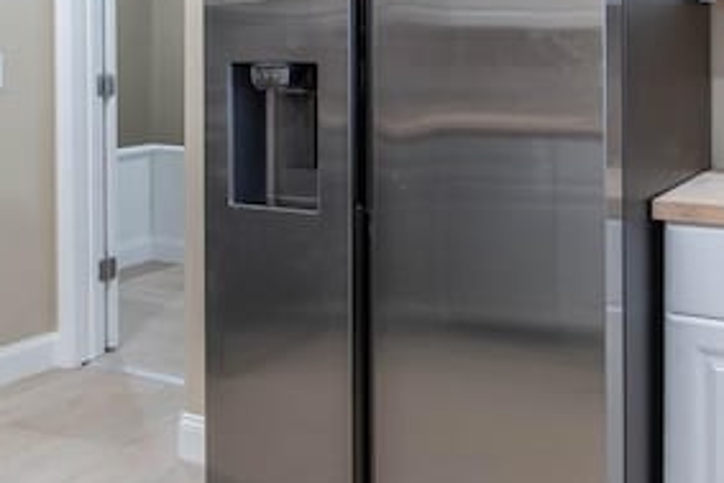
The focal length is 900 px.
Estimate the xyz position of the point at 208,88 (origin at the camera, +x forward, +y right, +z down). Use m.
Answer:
(1.99, -0.34, -0.35)

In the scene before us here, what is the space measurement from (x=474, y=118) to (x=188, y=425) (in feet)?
5.32

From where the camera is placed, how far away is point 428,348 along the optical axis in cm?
175

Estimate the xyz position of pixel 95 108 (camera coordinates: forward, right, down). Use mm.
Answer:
(3609, -1071, -542)

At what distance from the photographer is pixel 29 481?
107 inches

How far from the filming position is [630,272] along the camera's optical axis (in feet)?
5.46

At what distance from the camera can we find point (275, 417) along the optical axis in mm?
1994

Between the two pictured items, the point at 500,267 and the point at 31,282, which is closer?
the point at 500,267

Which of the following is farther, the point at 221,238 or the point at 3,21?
the point at 3,21

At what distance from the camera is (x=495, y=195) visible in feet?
5.39

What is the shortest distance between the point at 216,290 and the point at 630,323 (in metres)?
0.90

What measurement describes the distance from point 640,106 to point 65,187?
2.58m

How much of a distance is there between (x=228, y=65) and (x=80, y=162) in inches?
72.3

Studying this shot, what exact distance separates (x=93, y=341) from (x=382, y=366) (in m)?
2.30

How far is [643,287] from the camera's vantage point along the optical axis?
1.74 meters

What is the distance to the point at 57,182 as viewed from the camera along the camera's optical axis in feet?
11.9

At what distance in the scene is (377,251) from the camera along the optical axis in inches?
70.8

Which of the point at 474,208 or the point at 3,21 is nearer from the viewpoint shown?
the point at 474,208

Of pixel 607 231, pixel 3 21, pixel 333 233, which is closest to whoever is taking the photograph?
pixel 607 231

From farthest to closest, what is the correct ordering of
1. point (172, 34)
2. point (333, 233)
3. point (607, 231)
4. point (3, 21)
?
point (172, 34) → point (3, 21) → point (333, 233) → point (607, 231)

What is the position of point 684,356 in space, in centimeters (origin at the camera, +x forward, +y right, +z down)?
(177, 63, 22)

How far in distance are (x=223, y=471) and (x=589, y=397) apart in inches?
35.6

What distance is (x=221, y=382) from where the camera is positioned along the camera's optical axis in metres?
2.08
